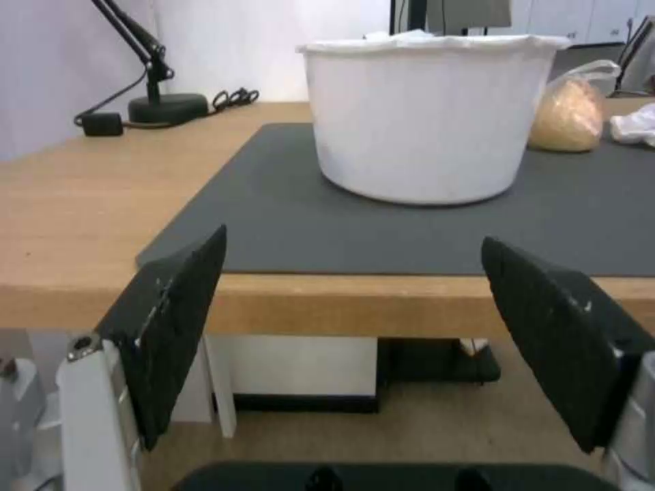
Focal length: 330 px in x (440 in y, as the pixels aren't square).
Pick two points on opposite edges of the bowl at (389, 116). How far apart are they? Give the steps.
True size ≈ 18.0 cm
Edge pixels: (312, 113), (531, 122)
Size in pixels = sqrt((531 - 312)^2 + (122 - 113)^2) = 219 px
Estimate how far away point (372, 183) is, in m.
0.271
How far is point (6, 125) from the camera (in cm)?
74.4
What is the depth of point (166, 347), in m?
0.086
